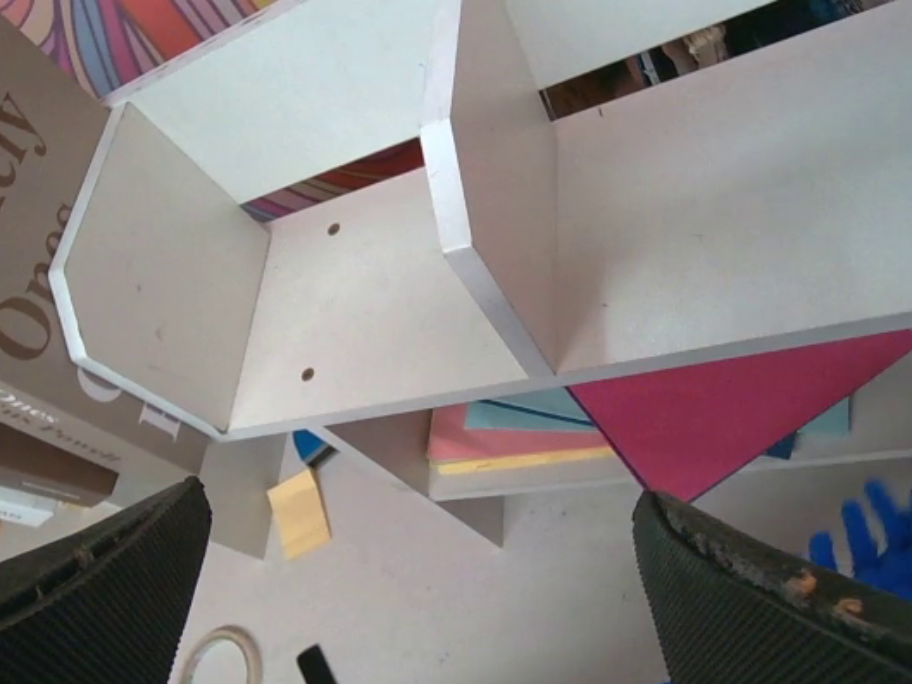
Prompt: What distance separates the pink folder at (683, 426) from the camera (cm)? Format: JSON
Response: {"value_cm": 36.5}

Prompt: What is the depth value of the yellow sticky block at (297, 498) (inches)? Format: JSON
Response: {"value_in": 25.6}

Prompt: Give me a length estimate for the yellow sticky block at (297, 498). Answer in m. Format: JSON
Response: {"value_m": 0.074}

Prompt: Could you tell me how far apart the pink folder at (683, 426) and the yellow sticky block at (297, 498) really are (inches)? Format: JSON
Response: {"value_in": 15.4}

